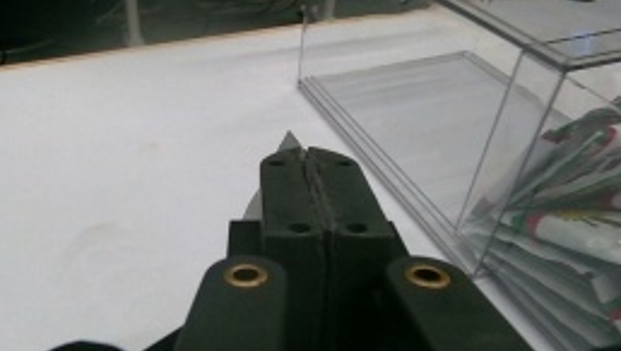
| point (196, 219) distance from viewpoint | 25.7 cm |
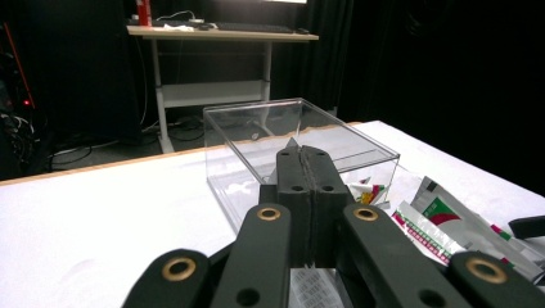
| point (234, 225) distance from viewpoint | 31.8 cm |
